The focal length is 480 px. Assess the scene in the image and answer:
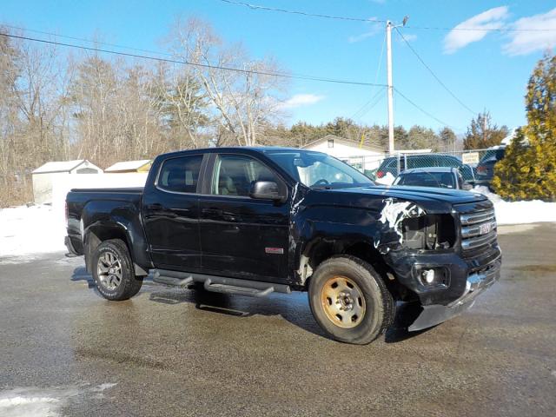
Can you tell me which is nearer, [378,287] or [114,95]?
[378,287]

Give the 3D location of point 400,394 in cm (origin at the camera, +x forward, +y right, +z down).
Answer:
(355, 91, 138)

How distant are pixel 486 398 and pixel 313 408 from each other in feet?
4.07

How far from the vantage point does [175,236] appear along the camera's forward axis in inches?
229

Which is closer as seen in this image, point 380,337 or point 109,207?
point 380,337

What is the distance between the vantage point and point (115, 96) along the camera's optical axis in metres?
46.2

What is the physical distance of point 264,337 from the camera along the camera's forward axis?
16.4ft

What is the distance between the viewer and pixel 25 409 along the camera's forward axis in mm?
3510

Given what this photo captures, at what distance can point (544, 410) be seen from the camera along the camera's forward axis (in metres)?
3.20

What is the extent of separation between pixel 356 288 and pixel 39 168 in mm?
31989

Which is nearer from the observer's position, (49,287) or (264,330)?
(264,330)

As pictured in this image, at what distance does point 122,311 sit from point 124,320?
0.44m

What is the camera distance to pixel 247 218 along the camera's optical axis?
5.13 meters

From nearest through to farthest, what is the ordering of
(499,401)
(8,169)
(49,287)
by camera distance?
(499,401) < (49,287) < (8,169)

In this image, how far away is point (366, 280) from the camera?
4434 mm

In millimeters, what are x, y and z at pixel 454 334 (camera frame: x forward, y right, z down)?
(4828, 1786, 1268)

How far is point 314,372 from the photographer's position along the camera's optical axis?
13.2 ft

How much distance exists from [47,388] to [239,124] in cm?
4495

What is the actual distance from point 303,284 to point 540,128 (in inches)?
562

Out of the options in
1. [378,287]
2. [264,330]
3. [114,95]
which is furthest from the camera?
[114,95]

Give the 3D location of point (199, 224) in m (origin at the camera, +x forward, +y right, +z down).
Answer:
(5.54, -0.91, 0.19)

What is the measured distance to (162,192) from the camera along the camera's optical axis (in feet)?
19.7

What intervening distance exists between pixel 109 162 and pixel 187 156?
4039 cm
